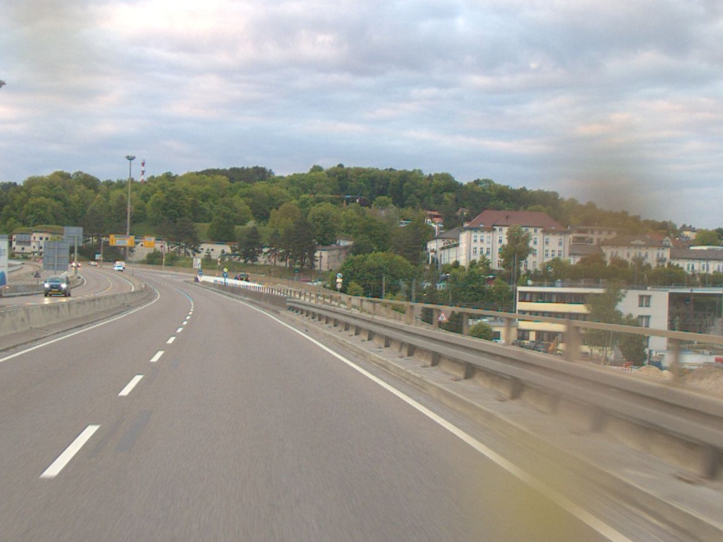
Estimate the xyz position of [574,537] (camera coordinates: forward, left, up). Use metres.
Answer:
(6.56, -1.30, -1.55)

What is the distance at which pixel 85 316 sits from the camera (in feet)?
133

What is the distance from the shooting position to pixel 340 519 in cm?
695

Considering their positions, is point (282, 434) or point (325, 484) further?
point (282, 434)

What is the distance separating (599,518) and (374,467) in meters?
2.29

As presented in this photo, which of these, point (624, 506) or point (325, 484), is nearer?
point (624, 506)

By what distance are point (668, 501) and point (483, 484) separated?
1612mm

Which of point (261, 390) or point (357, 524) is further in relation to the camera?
point (261, 390)

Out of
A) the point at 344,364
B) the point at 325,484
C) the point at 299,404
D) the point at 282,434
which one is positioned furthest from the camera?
the point at 344,364

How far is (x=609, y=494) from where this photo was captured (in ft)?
26.2

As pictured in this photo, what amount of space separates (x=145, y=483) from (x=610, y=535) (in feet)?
11.2

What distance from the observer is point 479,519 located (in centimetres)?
703

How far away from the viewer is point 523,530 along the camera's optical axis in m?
6.78

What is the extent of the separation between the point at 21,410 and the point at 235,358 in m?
8.90

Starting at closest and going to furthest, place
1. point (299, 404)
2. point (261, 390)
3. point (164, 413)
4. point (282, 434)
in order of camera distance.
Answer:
1. point (282, 434)
2. point (164, 413)
3. point (299, 404)
4. point (261, 390)

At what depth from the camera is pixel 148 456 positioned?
9270 mm

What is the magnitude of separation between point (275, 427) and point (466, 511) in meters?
4.24

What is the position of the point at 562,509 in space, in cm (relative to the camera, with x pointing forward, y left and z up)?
(745, -139, -158)

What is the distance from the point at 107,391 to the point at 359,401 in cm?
358

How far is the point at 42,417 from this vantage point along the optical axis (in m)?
11.6

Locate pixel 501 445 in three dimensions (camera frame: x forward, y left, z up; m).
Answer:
(10.28, -1.34, -1.60)

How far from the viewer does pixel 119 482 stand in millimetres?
7929

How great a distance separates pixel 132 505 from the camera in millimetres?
7121
